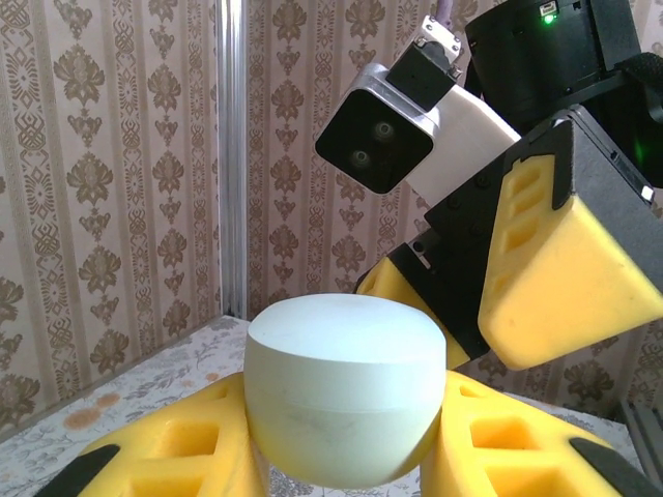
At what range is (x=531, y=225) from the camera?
10.1 centimetres

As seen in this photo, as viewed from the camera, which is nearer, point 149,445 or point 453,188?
point 149,445

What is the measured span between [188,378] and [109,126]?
39.0cm

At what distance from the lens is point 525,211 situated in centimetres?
10.7

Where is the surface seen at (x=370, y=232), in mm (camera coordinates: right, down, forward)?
(64, -30, 732)

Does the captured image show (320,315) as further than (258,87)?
No

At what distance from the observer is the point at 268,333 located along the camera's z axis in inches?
2.87

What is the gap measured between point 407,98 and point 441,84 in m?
0.014

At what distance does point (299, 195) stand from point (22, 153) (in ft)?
1.404

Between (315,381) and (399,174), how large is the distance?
12.7 centimetres

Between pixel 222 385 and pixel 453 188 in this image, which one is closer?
pixel 222 385

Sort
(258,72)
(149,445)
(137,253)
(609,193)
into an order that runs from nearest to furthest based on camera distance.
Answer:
(149,445)
(609,193)
(137,253)
(258,72)

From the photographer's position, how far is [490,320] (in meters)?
0.092

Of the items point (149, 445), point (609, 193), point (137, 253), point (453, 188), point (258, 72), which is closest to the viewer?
point (149, 445)

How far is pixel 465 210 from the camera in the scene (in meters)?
0.165

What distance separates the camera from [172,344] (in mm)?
721

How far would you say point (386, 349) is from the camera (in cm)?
6.7

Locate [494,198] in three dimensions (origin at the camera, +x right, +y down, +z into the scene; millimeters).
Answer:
(62, -20, 157)

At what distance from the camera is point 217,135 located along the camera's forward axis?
0.782 m

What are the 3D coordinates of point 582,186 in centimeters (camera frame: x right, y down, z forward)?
(6.0, -1.5, 9.6)

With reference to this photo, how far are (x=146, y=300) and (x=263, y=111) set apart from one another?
1.333 ft

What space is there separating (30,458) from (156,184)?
1.342 feet

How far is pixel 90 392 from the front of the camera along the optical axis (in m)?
0.568
